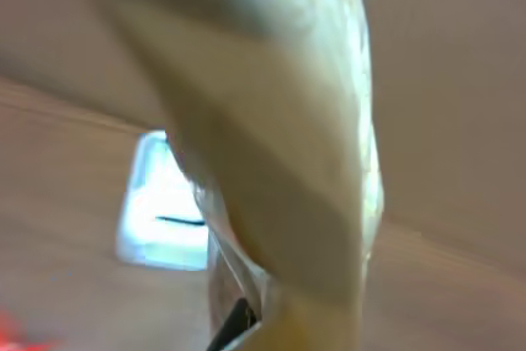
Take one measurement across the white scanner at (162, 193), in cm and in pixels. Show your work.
Real span ≈ 14.0 cm
Edges: (162, 131), (162, 267)
Span in pixels = 267 - 131 = 136 px
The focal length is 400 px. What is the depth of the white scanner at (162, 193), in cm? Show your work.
Distance from the camera = focal length × real span / span in pixels = 400 × 14.0 / 136 = 41.2 cm
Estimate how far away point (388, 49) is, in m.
0.343
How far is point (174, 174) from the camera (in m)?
0.392
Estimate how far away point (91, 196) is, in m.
0.442
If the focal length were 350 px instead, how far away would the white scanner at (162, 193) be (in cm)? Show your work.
Distance from the camera = focal length × real span / span in pixels = 350 × 14.0 / 136 = 36.0 cm
